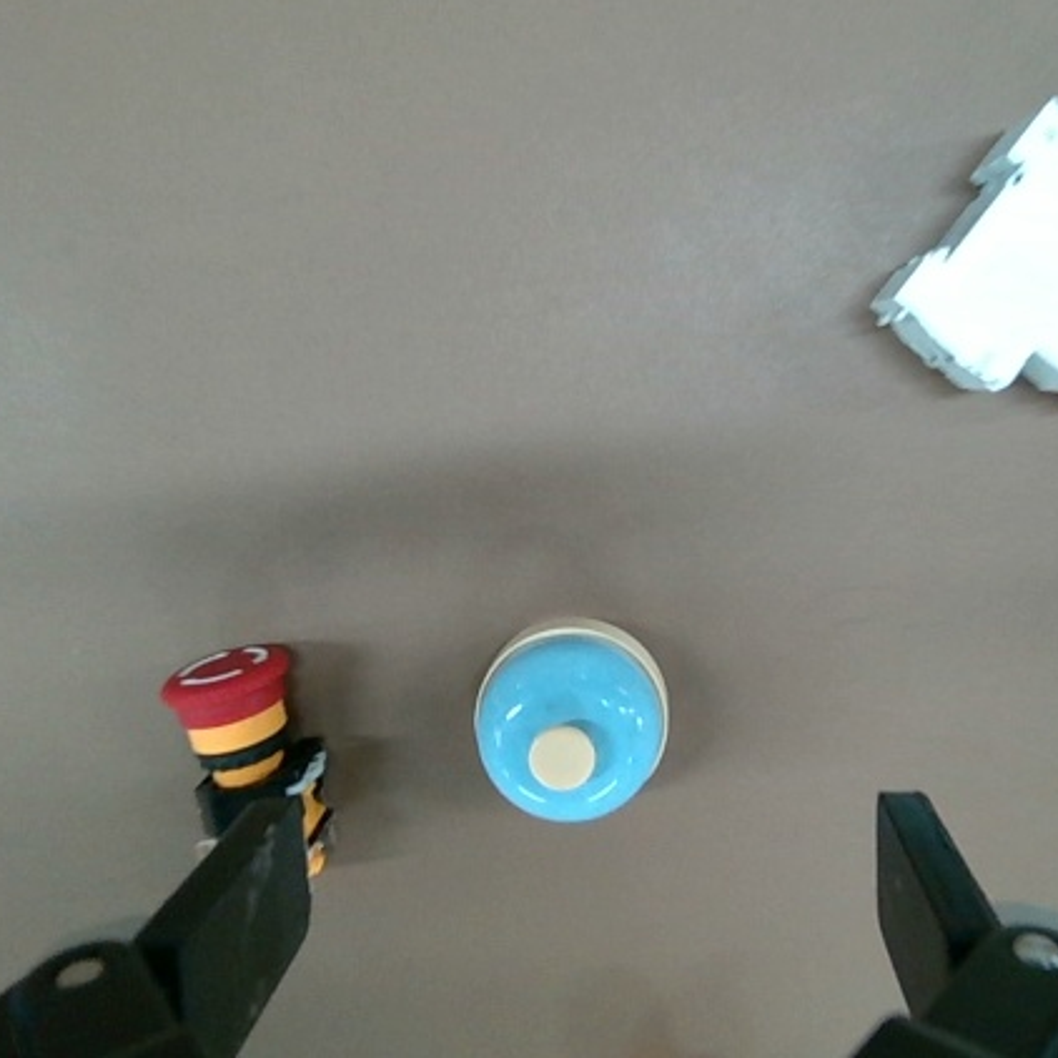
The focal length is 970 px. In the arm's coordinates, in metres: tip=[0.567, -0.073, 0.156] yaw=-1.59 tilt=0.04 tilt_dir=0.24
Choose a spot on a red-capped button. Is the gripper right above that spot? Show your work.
Red-capped button: pixel (239, 720)
Spot straight below the gripper: (622, 599)
Offset right in the image ~ -0.118 m
Offset up in the image ~ -0.030 m
Image right, in the arm's axes = (cos(yaw), sin(yaw)) = (cos(-1.59), sin(-1.59)) = (-0.019, -1.000)
Image up, in the arm's axes = (-sin(yaw), cos(yaw)) = (1.000, -0.019)
Move = offset right * image right + offset up * image up = -0.118 * (-0.019, -1.000) + (-0.030) * (1.000, -0.019) = (-0.028, 0.119) m
New position = tip + move = (0.567, -0.073) + (-0.028, 0.119) = (0.539, 0.046) m
Length of the move = sqrt((-0.028)**2 + 0.119**2) = 0.122 m
Lined up (within 0.02 m)? 0.122 >= 0.02, so no
